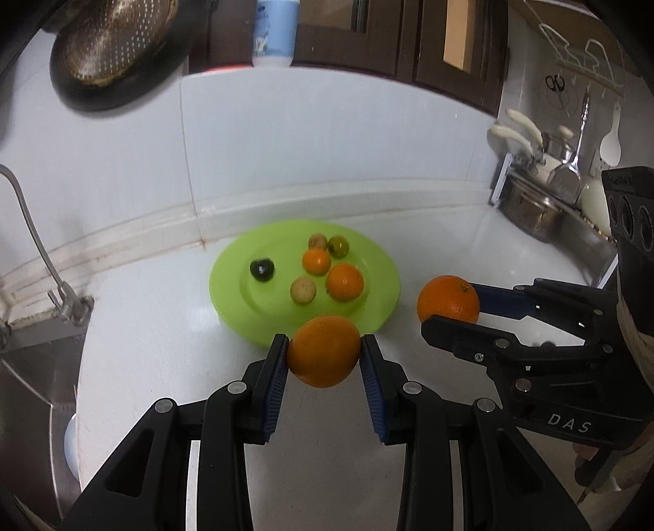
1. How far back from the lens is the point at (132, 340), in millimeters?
211 mm
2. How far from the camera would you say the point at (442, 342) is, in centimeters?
12.0 cm
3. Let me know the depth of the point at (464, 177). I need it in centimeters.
50.1 cm
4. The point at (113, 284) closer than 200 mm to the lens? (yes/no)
no
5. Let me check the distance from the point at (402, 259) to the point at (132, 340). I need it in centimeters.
36.4 cm
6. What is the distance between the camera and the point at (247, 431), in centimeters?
6.3 cm
